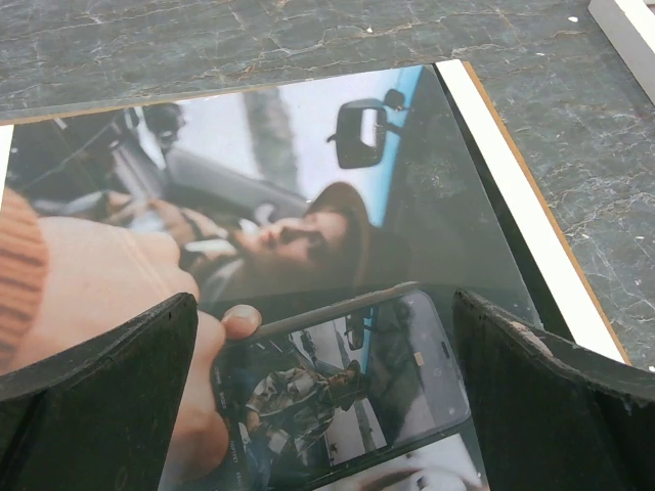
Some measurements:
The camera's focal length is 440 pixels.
What's the camera's distance to the surface at (x=206, y=463)?
around 17.6 centimeters
Where along the depth axis is the surface at (x=409, y=29), counting from the camera?
around 32.2 centimeters
Work out how far the surface at (x=472, y=234) is from the camera's viewpoint.
around 23.0 centimeters
At what distance from the camera does the surface at (x=275, y=213) appear?
around 23.6 centimeters
Give me the range from the camera to the surface at (x=244, y=28).
around 31.9 centimeters
